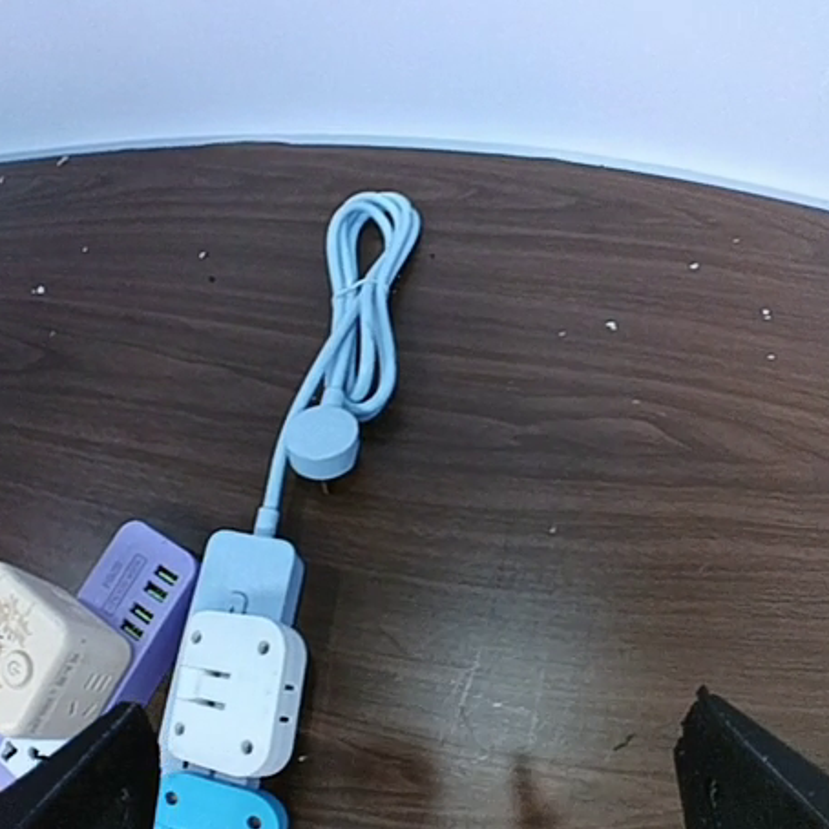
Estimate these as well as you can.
Trimming the picture strip by strip from its bottom, does the blue plug at (218, 826) survive longer than the white plug at (234, 692)?
=> no
In top-left-origin pixel coordinates, would checking whether the y of the blue strip at (252, 576) is below the y of the blue plug at (218, 826) numerically return true?
=> yes
Reading the camera's view from left to right, is the gripper reached after the white plug at (234, 692)?
=> yes
